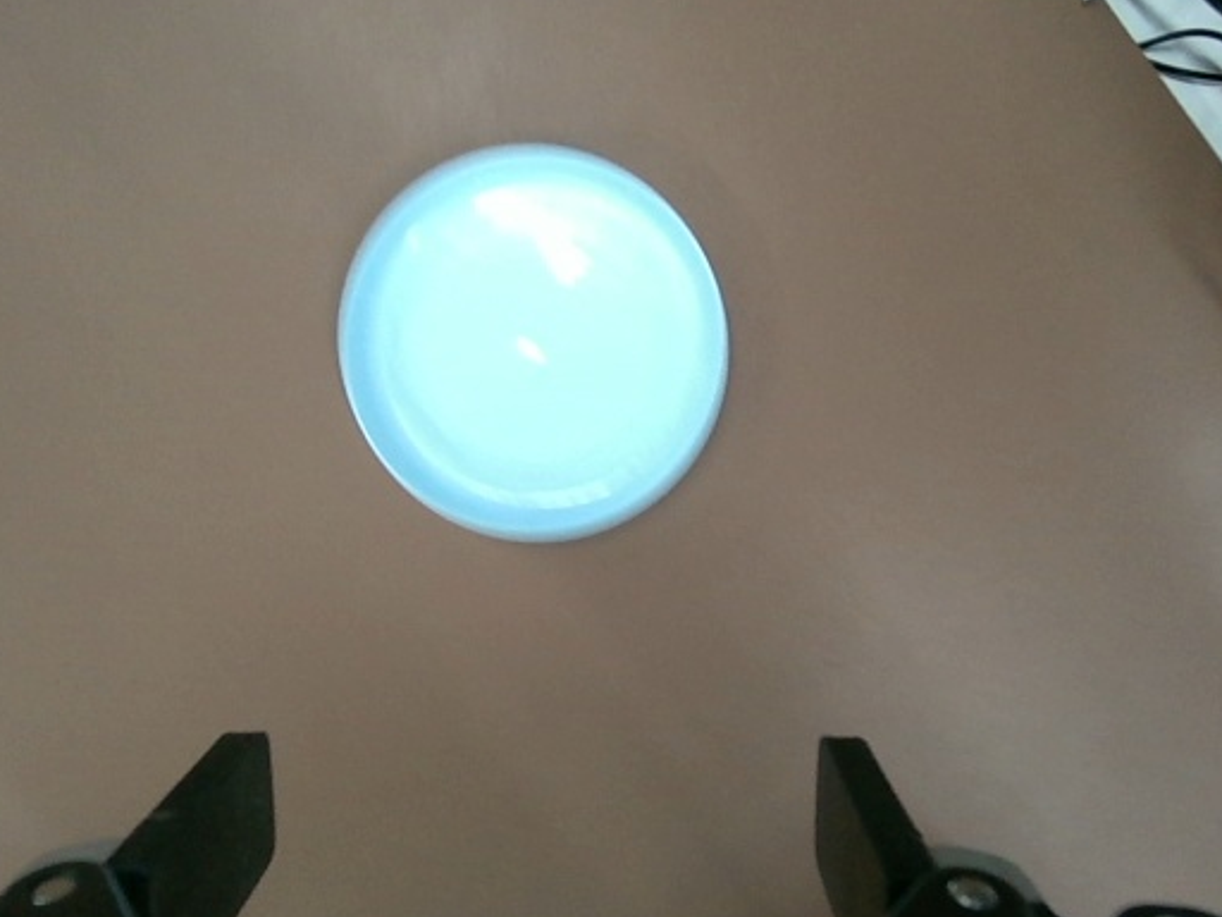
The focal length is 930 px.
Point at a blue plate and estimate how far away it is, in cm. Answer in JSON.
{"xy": [533, 340], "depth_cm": 45.7}
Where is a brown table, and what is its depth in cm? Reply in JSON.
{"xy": [118, 211], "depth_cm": 45.7}
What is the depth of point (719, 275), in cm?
45.8
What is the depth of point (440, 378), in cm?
45.9
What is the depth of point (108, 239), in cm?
45.8
